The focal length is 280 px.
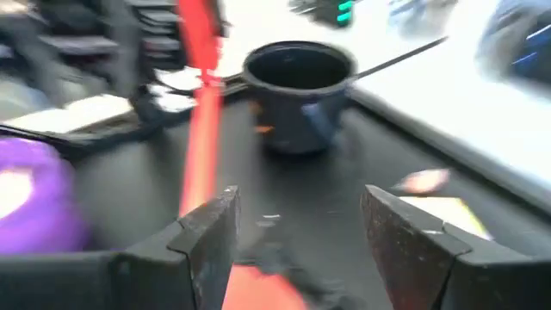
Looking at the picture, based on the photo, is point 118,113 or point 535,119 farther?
point 535,119

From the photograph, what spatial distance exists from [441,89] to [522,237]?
2.31m

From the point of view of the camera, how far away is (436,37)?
3029mm

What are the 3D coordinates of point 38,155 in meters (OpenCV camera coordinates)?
(-0.281, 0.001, 0.327)

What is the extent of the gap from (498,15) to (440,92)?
84.8cm

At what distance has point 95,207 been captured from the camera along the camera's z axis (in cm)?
40.4

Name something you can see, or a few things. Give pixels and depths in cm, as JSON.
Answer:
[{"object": "black basket", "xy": [300, 82], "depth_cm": 49.8}]

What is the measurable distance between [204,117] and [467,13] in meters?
3.50

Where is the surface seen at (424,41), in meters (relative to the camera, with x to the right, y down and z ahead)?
(1.648, -1.242, 3.036)

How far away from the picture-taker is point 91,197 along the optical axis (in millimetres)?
420

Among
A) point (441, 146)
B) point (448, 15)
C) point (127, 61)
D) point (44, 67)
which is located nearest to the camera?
point (44, 67)

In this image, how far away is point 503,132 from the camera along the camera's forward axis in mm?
1852

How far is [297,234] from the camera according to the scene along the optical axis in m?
0.36

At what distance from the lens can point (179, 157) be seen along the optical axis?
480 millimetres

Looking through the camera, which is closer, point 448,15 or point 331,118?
point 331,118

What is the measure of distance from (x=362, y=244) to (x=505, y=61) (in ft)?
8.98

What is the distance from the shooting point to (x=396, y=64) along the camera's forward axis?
2673 mm

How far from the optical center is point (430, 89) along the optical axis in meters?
2.29
